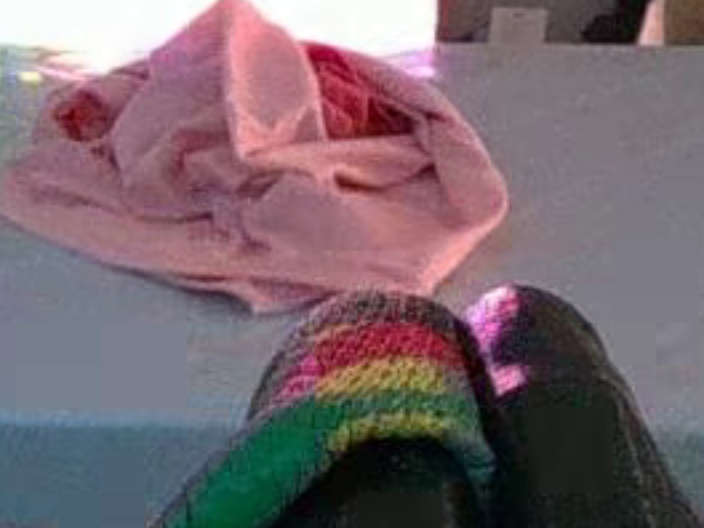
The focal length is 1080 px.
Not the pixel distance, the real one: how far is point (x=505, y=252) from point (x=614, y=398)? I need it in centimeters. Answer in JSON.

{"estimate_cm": 34.3}

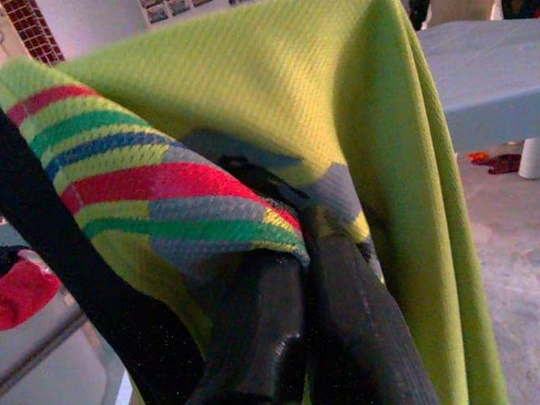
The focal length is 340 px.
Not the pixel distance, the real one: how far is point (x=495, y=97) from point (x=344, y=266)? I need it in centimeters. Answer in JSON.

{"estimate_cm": 27.9}

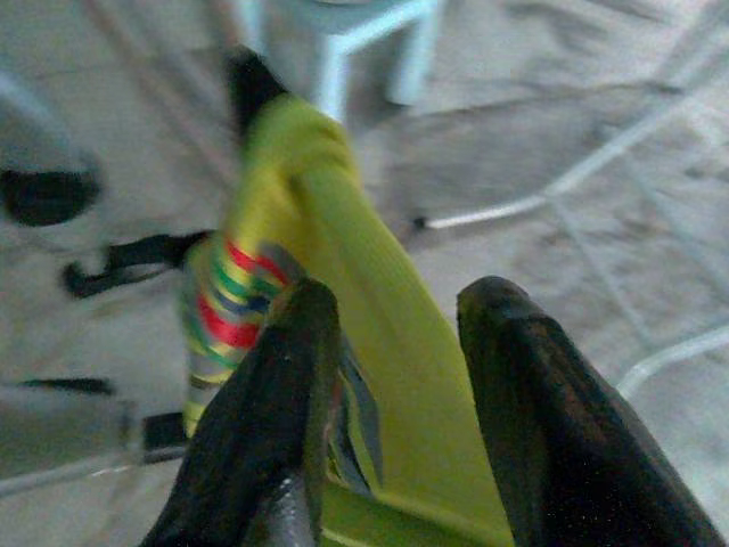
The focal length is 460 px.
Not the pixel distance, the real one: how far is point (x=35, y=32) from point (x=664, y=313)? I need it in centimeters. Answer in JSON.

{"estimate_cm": 135.4}

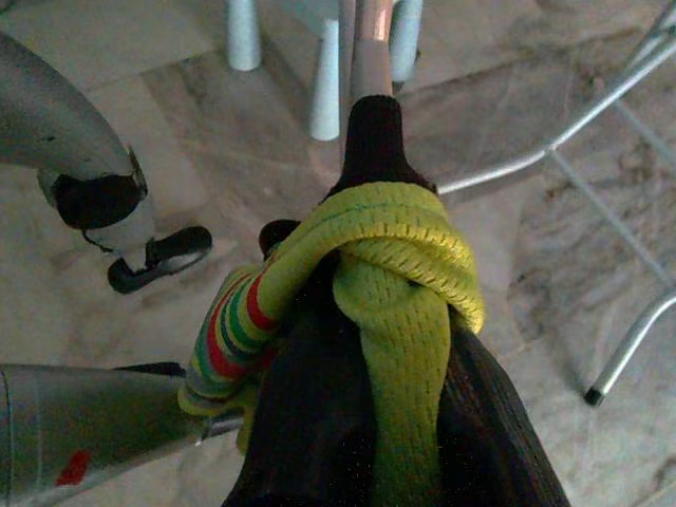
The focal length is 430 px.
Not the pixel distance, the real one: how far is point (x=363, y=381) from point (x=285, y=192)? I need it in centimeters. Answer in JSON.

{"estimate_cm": 79.9}

